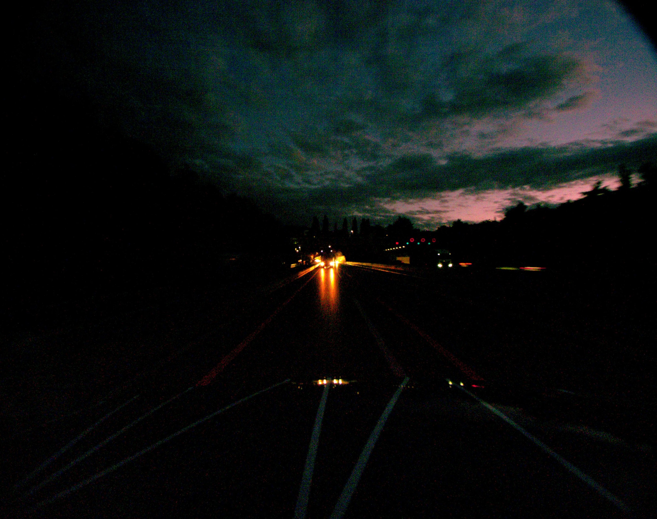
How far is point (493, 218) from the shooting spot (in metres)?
67.0

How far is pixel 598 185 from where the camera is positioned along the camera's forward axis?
4228cm

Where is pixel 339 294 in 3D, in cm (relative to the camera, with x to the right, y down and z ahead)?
(48, 156, 1097)

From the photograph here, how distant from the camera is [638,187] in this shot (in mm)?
32786

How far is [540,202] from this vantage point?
5143 cm

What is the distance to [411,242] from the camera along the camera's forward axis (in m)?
76.1

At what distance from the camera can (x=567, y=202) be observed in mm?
48604

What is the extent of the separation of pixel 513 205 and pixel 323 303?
6853 cm

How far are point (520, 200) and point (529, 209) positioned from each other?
307 centimetres

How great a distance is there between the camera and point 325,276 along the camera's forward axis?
75.7ft

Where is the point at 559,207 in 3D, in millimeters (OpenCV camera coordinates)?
(50465, -11885, 50741)

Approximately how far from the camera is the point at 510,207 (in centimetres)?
5837

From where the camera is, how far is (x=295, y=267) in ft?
143

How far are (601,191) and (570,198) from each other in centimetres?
906

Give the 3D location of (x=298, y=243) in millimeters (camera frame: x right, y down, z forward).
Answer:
(-10311, -6063, 76206)
